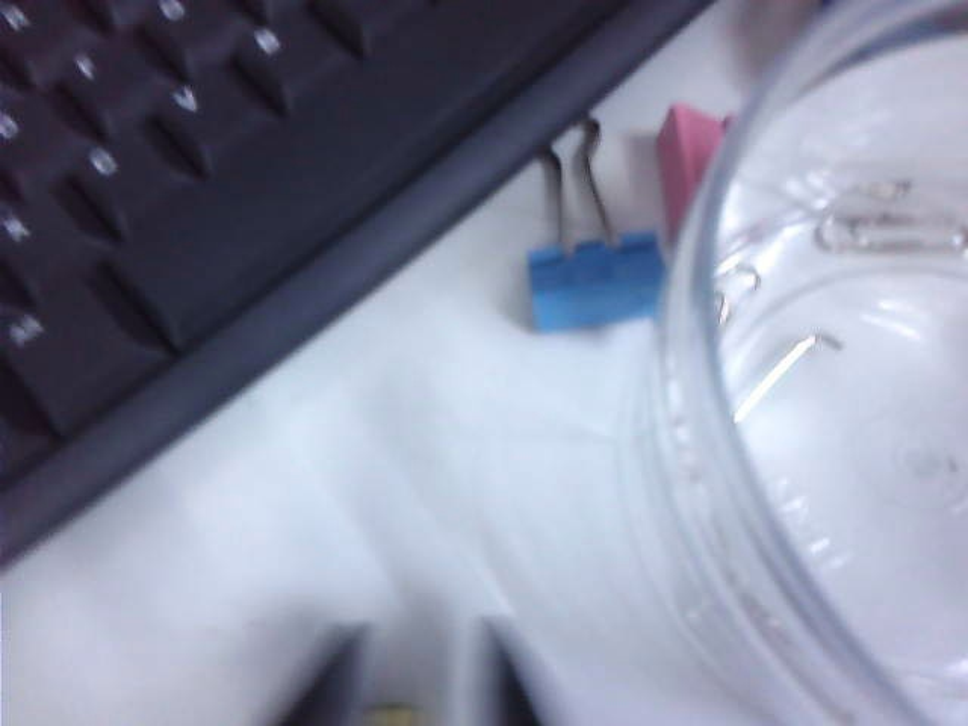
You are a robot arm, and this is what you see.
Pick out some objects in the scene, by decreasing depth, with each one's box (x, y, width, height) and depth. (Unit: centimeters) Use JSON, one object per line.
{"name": "pink binder clip", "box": [656, 103, 75, 136], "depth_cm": 13.4}
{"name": "blue binder clip", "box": [528, 119, 136, 214], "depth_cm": 13.0}
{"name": "black keyboard", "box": [0, 0, 706, 561], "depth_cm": 12.6}
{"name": "clear plastic container", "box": [634, 0, 334, 724], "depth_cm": 12.0}

